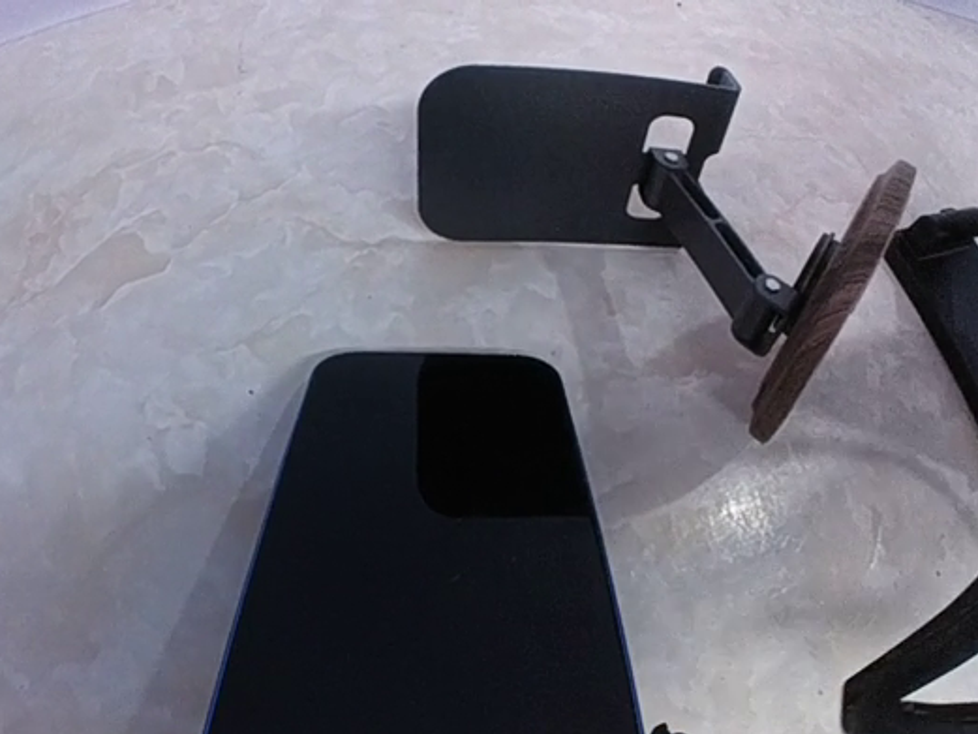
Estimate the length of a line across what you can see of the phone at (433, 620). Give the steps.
Physical size ≈ 6.9 cm
Endpoints: (237, 620), (618, 620)
Apparent size = 618 - 237 = 381 px
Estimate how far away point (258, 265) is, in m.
0.213
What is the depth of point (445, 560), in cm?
12.6
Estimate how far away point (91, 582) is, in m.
0.175
